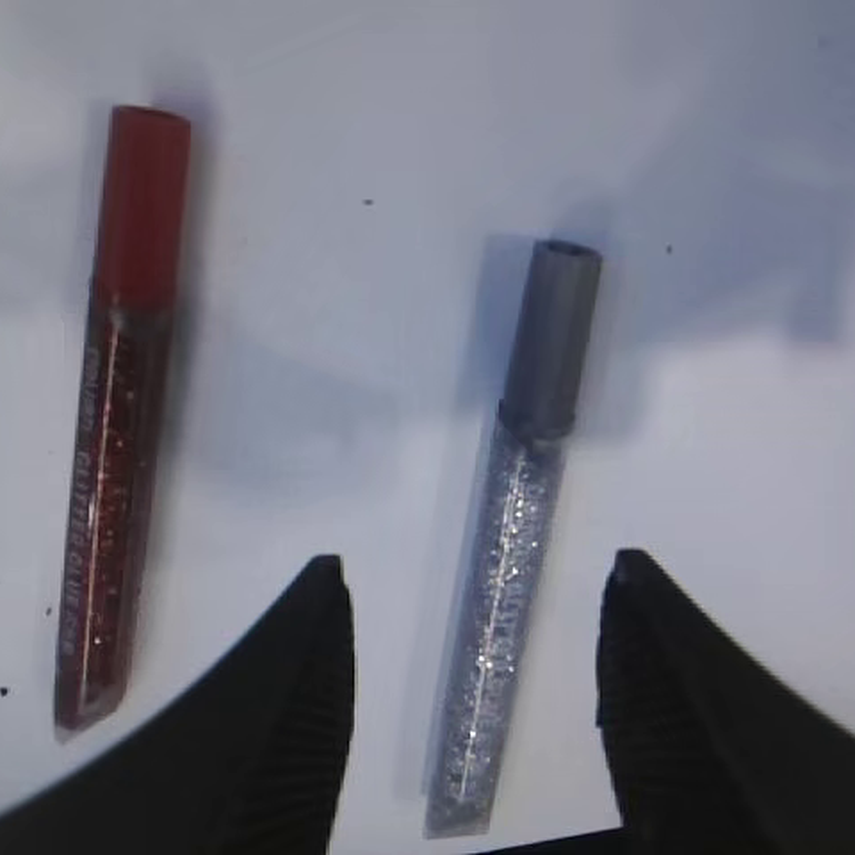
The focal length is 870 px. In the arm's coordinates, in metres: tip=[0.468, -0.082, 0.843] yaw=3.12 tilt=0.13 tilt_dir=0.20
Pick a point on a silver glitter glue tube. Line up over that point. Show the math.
Silver glitter glue tube: pixel (515, 537)
Spot straight below the gripper: (495, 440)
Error right in the picture ≈ 0.004 m
Error up in the picture ≈ -0.019 m
Picture right, in the arm's axes = (cos(yaw), sin(yaw)) = (cos(3.12), sin(3.12)) = (-1.000, 0.022)
Picture up, in the arm's axes = (-sin(yaw), cos(yaw)) = (-0.022, -1.000)
Move = error right × picture right + error up × picture up = 0.004 × (-1.000, 0.022) + (-0.019) × (-0.022, -1.000) = (-0.004, 0.019) m
Target = tip + move = (0.468, -0.082) + (-0.004, 0.019) = (0.464, -0.063) m
Distance to move = √((-0.004)² + 0.019²) = 0.019 m
Lined up to begin with (within 0.02 m)? 0.019 < 0.02, so yes
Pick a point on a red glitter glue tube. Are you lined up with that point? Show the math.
Red glitter glue tube: pixel (122, 410)
Spot straight below the gripper: (495, 440)
Error right in the picture ≈ -0.067 m
Error up in the picture ≈ 0.003 m
Picture right, in the arm's axes = (cos(yaw), sin(yaw)) = (cos(3.12), sin(3.12)) = (-1.000, 0.022)
Picture up, in the arm's axes = (-sin(yaw), cos(yaw)) = (-0.022, -1.000)
Move = error right × picture right + error up × picture up = -0.067 × (-1.000, 0.022) + 0.003 × (-0.022, -1.000) = (0.067, -0.004) m
Target = tip + move = (0.468, -0.082) + (0.067, -0.004) = (0.535, -0.086) m
Distance to move = √(0.067² + (-0.004)²) = 0.067 m
Lined up (within 0.02 m)? 0.067 ≥ 0.02, so no
